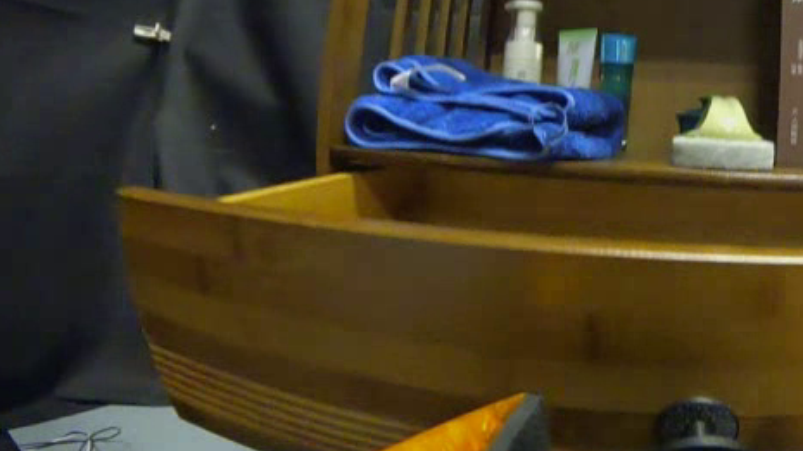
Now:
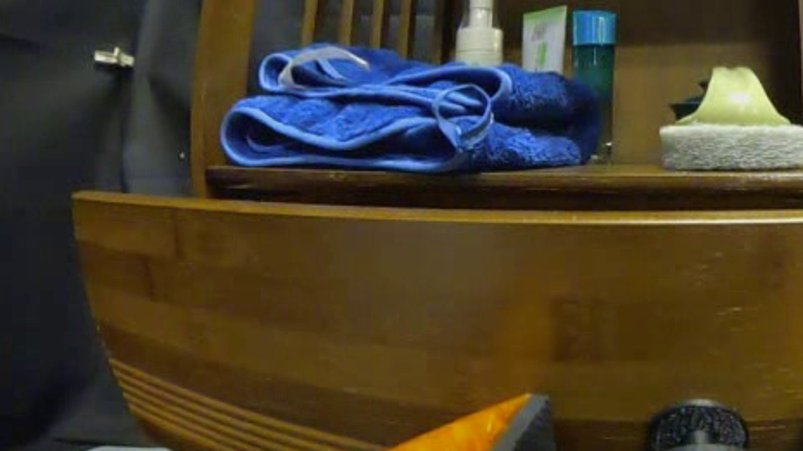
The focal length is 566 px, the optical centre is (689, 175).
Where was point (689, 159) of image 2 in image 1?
[692, 160]
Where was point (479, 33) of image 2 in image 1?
[524, 47]
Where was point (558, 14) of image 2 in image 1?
[589, 35]
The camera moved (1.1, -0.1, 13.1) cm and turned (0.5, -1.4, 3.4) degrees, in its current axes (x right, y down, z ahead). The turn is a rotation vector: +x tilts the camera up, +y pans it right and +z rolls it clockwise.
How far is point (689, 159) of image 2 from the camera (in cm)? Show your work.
Match in image 1: (692, 160)
Lens distortion: small
Corrected for the turn = (692, 160) rotated by (-0.5, 1.4, -3.4) degrees = (705, 164)
Disparity in x = 705 - 689 = 16 px
Pixels from centre = 705 - 689 = 16 px
Depth = (focal length * move right - pixels from centre * move ahead) / disparity = (566 * 1.1 - 16 * 13.1) / 16 = (622.6 - 209.6) / 16 = 413 / 16 = 25.8 cm
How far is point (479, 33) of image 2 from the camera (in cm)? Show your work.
Match in image 1: (524, 47)
Lens distortion: too large to triangulate
Depth by eye: about 46.4 cm
